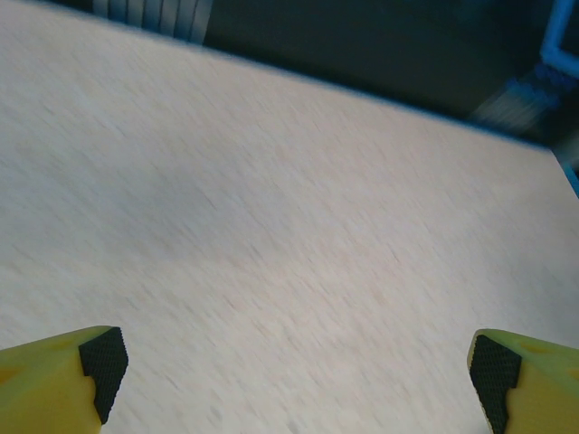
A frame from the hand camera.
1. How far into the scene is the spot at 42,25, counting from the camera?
36.2 cm
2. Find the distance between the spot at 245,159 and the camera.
38.8 cm
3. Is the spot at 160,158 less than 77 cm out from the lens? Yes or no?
Yes
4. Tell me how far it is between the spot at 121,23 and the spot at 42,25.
8.3 cm
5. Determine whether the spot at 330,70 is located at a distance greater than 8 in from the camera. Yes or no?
Yes
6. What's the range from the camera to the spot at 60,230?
27.8 cm
